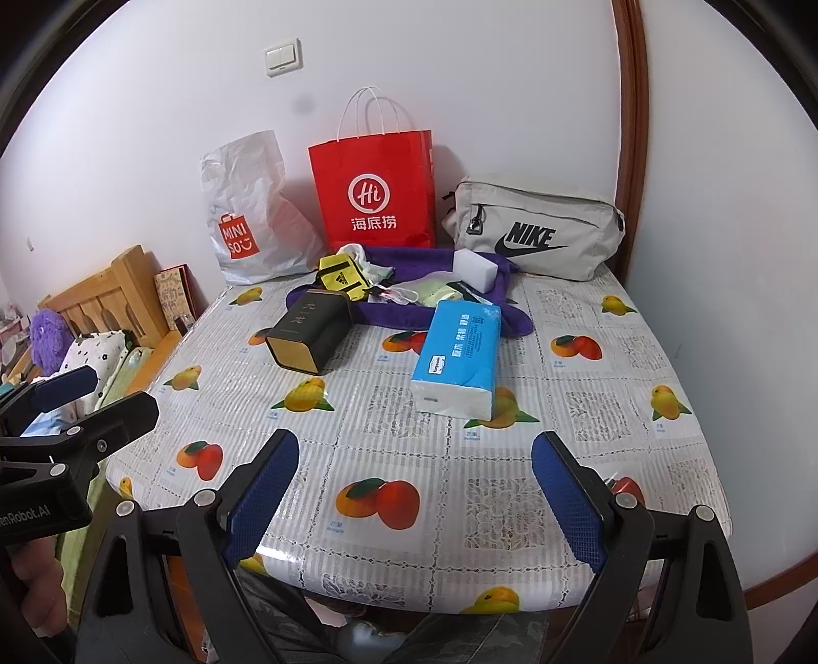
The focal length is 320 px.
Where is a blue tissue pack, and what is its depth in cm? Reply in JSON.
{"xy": [453, 379], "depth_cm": 32.5}
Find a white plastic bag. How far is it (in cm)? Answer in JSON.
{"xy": [262, 238], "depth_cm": 54.7}
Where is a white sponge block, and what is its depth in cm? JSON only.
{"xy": [473, 268], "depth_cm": 52.1}
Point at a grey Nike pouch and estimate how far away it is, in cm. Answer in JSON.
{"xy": [555, 229], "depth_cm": 52.7}
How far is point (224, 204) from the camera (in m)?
0.491
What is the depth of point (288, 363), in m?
0.429
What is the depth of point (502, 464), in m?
0.303
